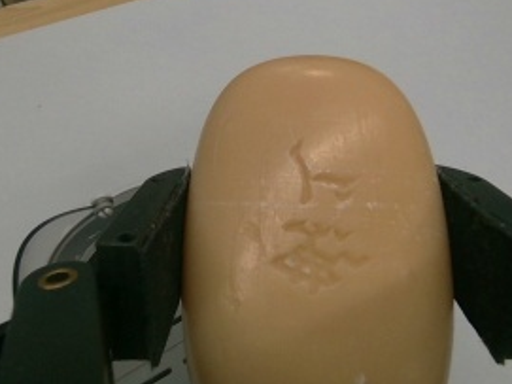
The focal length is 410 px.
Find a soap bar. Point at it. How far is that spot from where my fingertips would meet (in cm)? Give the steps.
Where the fingertips would meet: pixel (301, 199), depth ≈ 11.4 cm
Soap bar: pixel (318, 288), depth ≈ 6.8 cm
Forward = object depth − fingertip depth = 6.8 − 11.4 = -4.6 cm
Right of the fingertips ≈ -0.1 cm
Down from the fingertips ≈ 1.2 cm
Distance = √(forward² + right² + down²) = √((-4.6)² + (-0.1)² + 1.2²) = 4.8 cm
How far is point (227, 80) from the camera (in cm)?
30.2
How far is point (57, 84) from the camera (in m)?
0.302
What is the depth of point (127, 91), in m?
0.297
